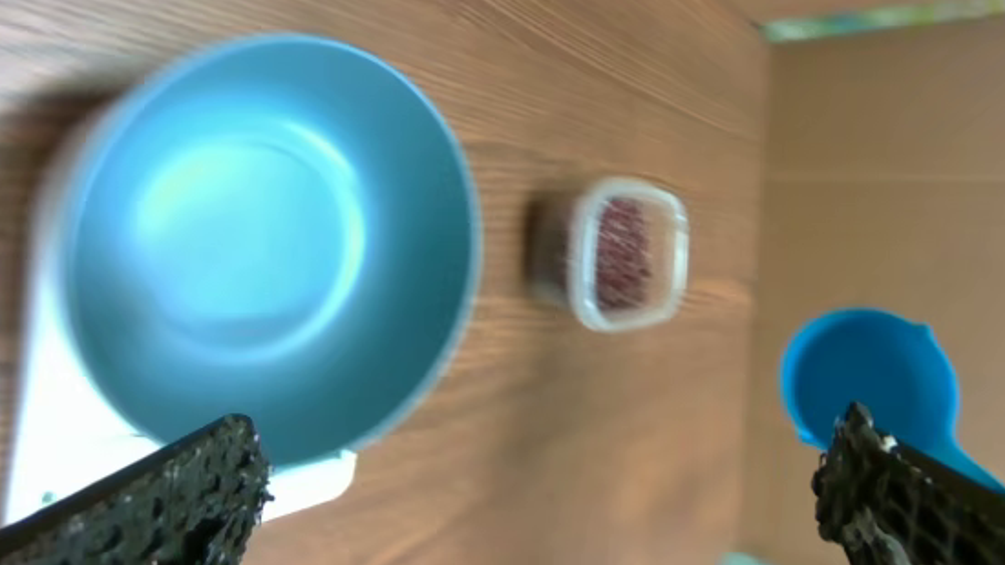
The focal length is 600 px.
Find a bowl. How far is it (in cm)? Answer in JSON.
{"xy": [267, 258], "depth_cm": 28.4}
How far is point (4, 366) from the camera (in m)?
0.23
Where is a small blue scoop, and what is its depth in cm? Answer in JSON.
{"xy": [865, 357], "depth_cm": 35.4}
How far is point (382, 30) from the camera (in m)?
0.37
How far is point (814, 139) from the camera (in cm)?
87.7
